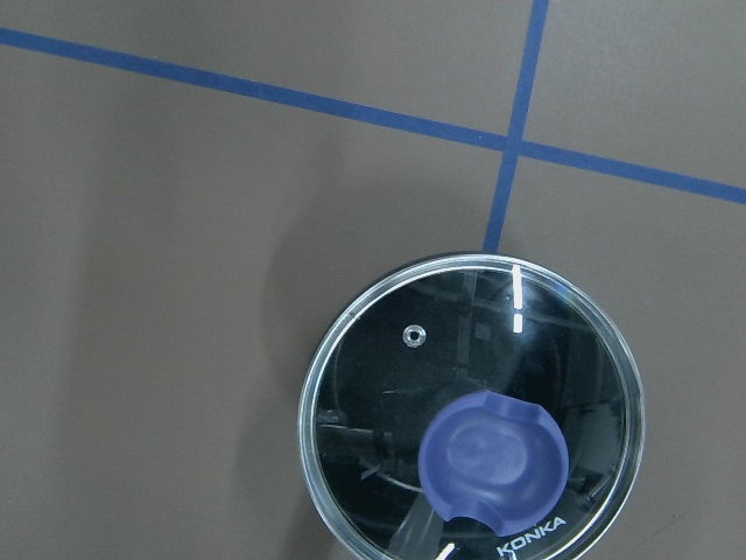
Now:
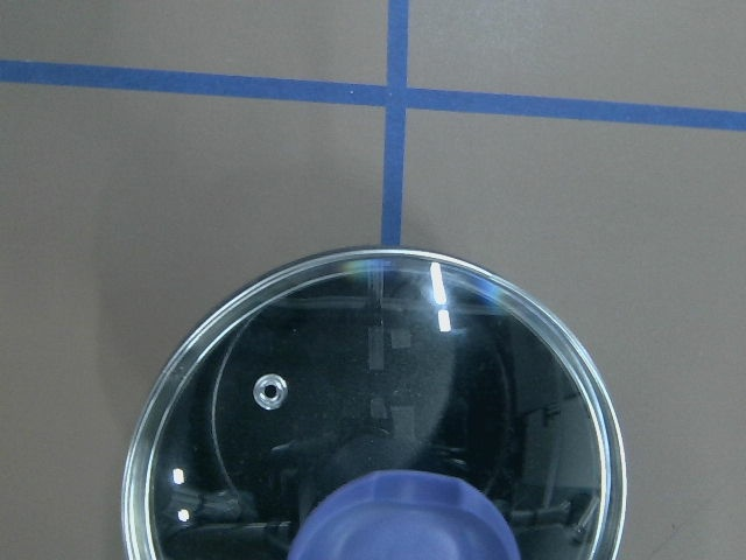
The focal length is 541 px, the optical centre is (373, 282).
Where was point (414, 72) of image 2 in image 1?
[529, 129]
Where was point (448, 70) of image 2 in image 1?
[555, 131]
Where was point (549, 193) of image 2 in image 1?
[617, 236]
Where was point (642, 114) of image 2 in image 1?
[702, 187]
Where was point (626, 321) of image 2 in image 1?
[662, 346]
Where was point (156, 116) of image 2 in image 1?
[335, 133]
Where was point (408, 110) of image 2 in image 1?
[520, 157]
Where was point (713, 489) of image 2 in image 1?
[711, 493]
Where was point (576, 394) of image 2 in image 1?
[615, 388]
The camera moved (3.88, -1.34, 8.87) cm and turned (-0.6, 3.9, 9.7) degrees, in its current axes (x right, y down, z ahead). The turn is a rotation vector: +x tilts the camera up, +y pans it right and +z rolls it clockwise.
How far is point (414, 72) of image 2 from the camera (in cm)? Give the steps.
Same point in image 1: (529, 129)
Lens distortion: small
Without the rotation = (529, 129) rotated by (0.6, -3.9, -9.7) degrees = (463, 105)
Shift in x = 463 - 414 = 49 px
Pixels from centre = 463 - 373 = 90 px
Depth = (focal length * move right - pixels from centre * move ahead) / shift = (541 * 3.88 - 90 * 8.87) / 49 = (2099.08 - 798.3) / 49 = 1300.78 / 49 = 26.5 cm
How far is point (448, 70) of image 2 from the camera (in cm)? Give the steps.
Same point in image 1: (555, 131)
Lens distortion: small
Without the rotation = (555, 131) rotated by (0.6, -3.9, -9.7) degrees = (488, 103)
Shift in x = 488 - 448 = 40 px
Pixels from centre = 488 - 373 = 115 px
Depth = (focal length * move right - pixels from centre * move ahead) / shift = (541 * 3.88 - 115 * 8.87) / 40 = (2099.08 - 1020.05) / 40 = 1079.03 / 40 = 27.0 cm
